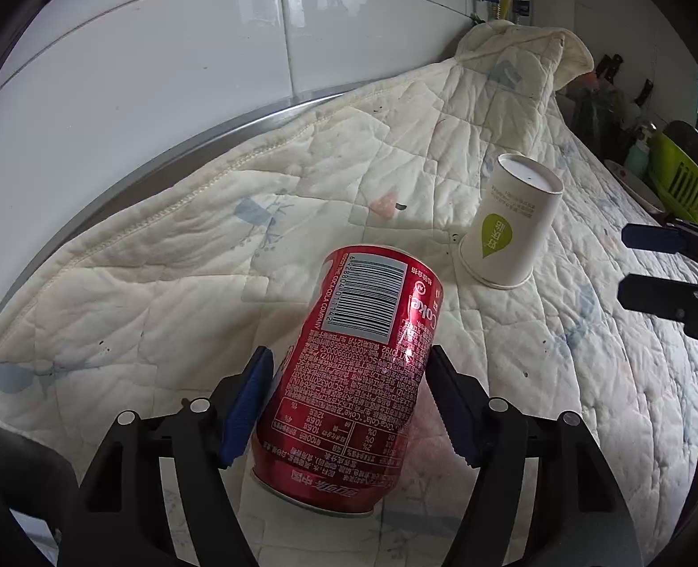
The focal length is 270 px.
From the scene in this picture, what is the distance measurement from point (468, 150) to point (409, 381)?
26.7cm

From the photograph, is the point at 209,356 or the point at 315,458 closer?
the point at 315,458

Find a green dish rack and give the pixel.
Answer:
(677, 184)

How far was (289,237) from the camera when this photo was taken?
0.184 metres

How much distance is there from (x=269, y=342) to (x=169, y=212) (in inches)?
3.90

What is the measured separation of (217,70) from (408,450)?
0.244m

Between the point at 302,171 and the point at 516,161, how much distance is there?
15.0 centimetres

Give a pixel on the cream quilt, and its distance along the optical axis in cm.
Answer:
(214, 277), 15.7 cm

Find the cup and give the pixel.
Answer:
[508, 228]

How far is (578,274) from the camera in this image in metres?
0.192

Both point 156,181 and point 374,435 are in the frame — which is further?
point 156,181

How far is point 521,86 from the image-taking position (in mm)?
223

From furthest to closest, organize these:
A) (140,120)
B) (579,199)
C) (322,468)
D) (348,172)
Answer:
(579,199)
(348,172)
(140,120)
(322,468)

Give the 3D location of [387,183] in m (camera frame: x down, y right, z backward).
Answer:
(-0.086, 0.033, -0.225)

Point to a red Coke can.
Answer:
(356, 366)

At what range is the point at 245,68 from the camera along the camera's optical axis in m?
0.127

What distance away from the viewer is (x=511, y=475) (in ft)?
0.150

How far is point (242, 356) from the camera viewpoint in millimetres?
161

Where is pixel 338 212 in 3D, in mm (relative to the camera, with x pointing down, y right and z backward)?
(-54, -8, -207)

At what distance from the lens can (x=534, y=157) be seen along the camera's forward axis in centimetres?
28.1

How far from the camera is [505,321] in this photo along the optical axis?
6.65 inches
